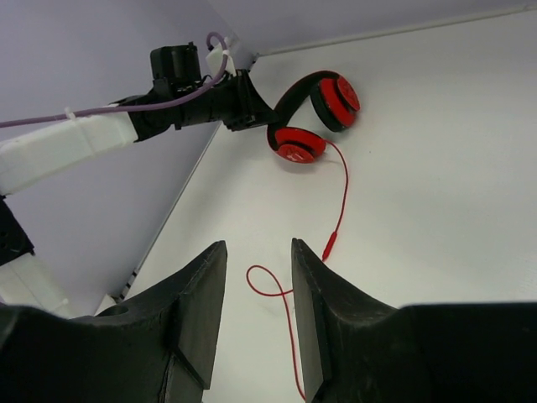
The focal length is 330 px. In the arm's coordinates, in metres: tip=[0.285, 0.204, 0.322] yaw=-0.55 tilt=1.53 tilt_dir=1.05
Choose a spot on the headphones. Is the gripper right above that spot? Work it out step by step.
Headphones: at (334, 98)
Where the gripper would land: (435, 361)
Gap right in the picture ~ -0.019 m
Gap up in the picture ~ 0.354 m
Picture right, in the arm's axes = (cos(yaw), sin(yaw)) = (cos(-0.55), sin(-0.55)) = (0.853, -0.523)
Picture up, in the arm's axes = (-sin(yaw), cos(yaw)) = (0.523, 0.853)
Move = gap right * picture right + gap up * picture up = -0.019 * (0.853, -0.523) + 0.354 * (0.523, 0.853) = (0.169, 0.312) m
Goal = tip + move = (0.285, 0.204) + (0.169, 0.312) = (0.454, 0.516) m
Distance to move = sqrt(0.169**2 + 0.312**2) = 0.355 m
Lined up (within 0.02 m)? 0.355 >= 0.02, so no
